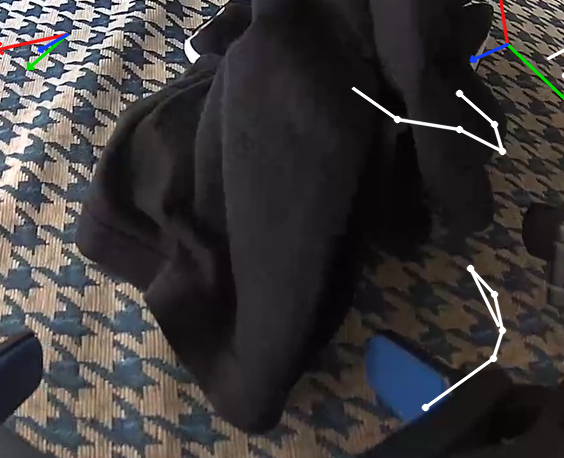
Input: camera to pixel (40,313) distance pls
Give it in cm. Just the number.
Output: 18.9
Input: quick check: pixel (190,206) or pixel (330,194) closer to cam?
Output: pixel (330,194)
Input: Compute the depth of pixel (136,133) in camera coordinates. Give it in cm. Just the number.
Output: 20.2
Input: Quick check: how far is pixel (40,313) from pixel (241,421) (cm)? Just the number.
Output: 9.6
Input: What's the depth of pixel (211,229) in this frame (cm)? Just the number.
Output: 18.1
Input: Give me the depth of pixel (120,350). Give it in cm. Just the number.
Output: 18.5
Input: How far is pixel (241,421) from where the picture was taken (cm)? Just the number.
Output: 16.5
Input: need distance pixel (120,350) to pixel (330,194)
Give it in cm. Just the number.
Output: 10.1
